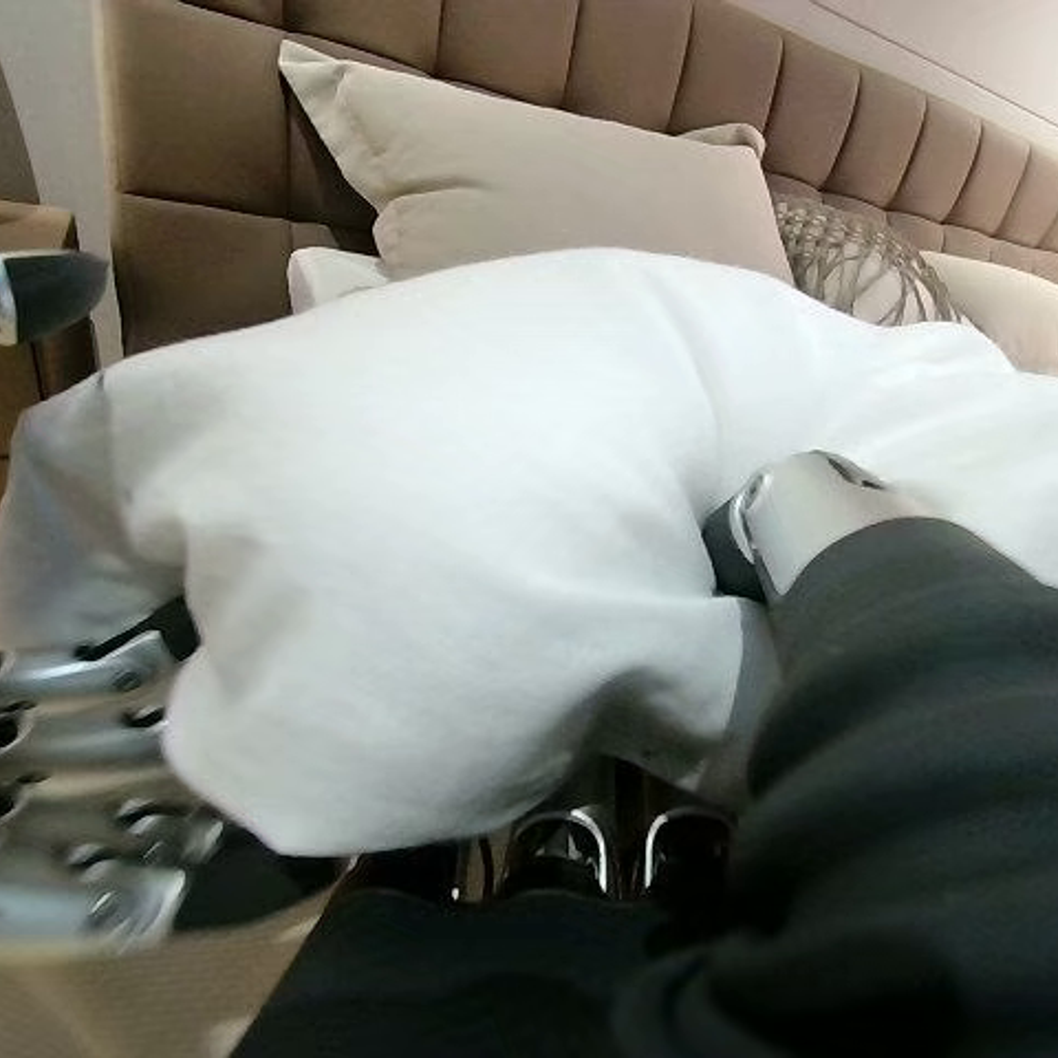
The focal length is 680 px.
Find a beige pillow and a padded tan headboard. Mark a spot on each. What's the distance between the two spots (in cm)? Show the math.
Beige pillow: pixel (468, 175), depth ≈ 73.5 cm
Padded tan headboard: pixel (228, 181), depth ≈ 78.9 cm
Gap across the image ≈ 28.7 cm
Depth gap = 78.9 − 73.5 = 5.4 cm
Distance = √(gap across the image² + depth gap²) = √(28.7² + 5.4²) = 29.2 cm
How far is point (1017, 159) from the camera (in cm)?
140.3
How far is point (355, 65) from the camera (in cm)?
77.4
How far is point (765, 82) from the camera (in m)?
1.072
